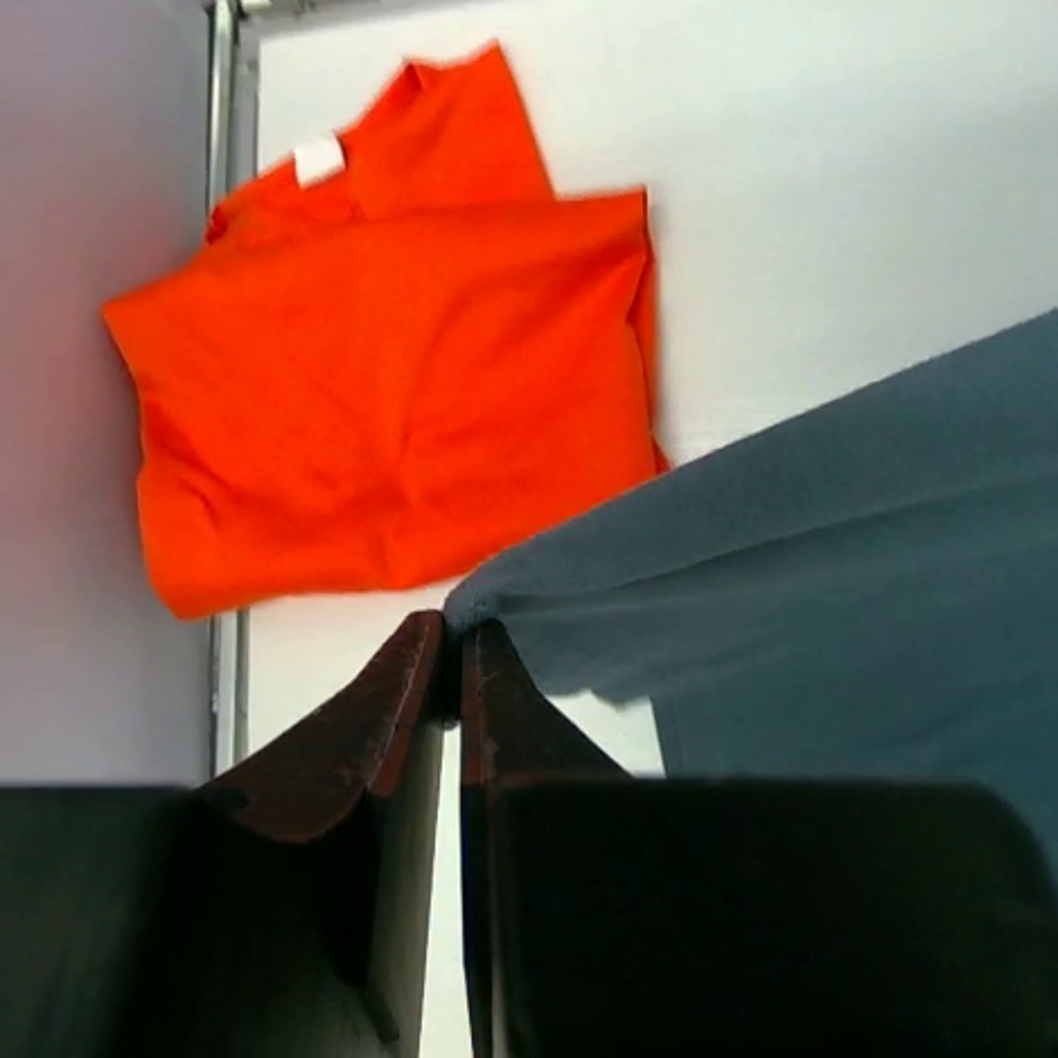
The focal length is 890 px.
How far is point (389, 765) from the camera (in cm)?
8.5
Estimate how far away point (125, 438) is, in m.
0.443
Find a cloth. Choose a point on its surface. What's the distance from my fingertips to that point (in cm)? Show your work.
Where the fingertips would meet: at (456, 631), depth ≈ 14.9 cm
Cloth: at (395, 368), depth ≈ 39.7 cm
Ahead = object depth − fingertip depth = 39.7 − 14.9 = 24.8 cm
Right of the fingertips ≈ -3.6 cm
Down from the fingertips ≈ -9.0 cm
Distance = √(ahead² + right² + down²) = √(24.8² + (-3.6)² + (-9.0)²) = 26.6 cm
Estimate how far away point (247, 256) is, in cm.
41.3
